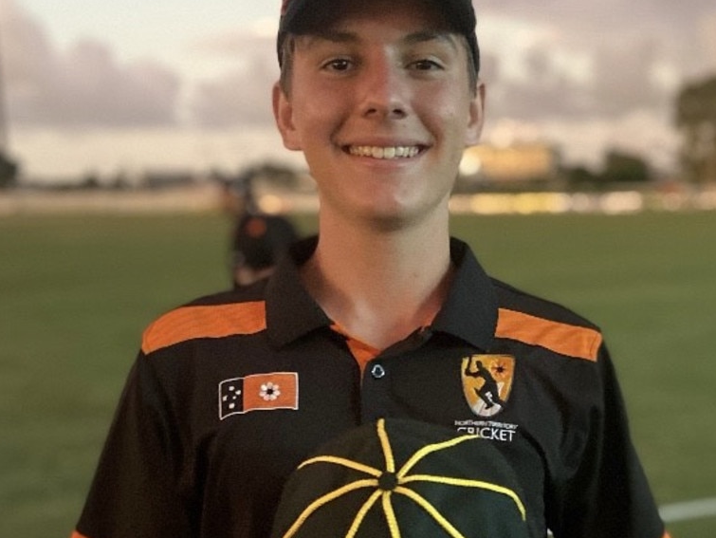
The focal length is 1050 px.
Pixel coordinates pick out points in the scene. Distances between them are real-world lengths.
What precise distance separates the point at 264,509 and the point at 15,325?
1241cm

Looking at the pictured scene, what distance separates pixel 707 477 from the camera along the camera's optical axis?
20.8 ft

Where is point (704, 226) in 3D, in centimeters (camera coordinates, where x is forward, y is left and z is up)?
(3627, -1210, 149)

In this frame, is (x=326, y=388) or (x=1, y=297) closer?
(x=326, y=388)

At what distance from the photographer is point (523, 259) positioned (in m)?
21.4

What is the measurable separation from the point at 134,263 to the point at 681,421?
16.4 meters

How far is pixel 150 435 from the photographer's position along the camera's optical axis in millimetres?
1868

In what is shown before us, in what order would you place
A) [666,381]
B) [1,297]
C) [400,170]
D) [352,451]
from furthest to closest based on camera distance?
1. [1,297]
2. [666,381]
3. [400,170]
4. [352,451]

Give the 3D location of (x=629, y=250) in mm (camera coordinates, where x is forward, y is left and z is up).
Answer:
(24485, -6389, 425)

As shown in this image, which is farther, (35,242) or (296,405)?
(35,242)

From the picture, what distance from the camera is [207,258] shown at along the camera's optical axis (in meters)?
23.0

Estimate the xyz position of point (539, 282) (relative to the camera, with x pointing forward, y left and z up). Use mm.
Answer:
(16929, -2944, -216)

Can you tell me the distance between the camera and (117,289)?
1701cm

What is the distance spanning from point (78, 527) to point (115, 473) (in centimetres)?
17

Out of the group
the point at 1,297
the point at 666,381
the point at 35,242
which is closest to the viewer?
the point at 666,381

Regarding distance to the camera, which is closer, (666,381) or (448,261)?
(448,261)

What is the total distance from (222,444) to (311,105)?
0.60 metres

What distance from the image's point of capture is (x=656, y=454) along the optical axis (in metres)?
6.82

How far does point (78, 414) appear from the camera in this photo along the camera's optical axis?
27.4ft

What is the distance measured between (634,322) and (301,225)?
2367cm

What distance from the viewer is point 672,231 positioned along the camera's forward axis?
3329 centimetres

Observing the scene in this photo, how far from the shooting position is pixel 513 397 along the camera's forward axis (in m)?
1.80

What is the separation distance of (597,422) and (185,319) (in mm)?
780
